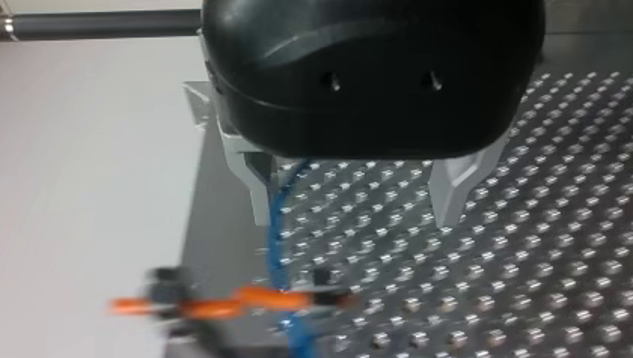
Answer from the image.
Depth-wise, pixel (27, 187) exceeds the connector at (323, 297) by 27.1 cm.
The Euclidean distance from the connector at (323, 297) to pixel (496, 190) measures 26.1 cm.
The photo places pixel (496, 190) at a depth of 30.5 cm.
